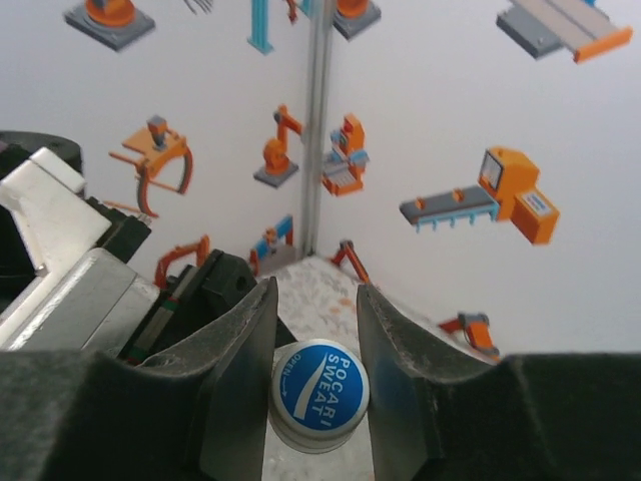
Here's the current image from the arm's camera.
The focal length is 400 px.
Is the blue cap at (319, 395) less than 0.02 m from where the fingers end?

No.

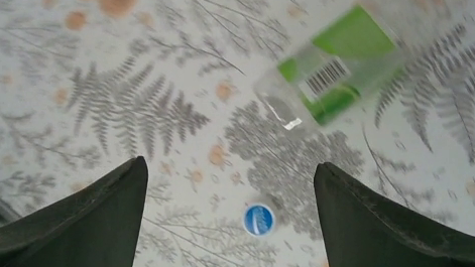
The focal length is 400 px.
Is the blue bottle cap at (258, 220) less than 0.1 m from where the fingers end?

No.

